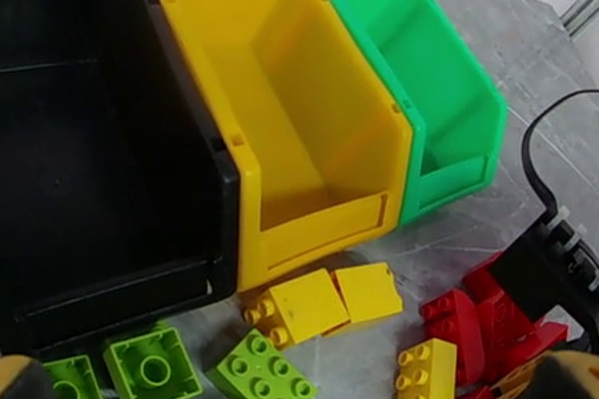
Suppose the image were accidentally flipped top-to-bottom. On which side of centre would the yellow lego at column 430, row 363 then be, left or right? right
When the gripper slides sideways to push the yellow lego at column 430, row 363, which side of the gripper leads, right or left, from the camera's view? right
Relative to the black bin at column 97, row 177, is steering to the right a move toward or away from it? away from
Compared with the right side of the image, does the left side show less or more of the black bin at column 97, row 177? more
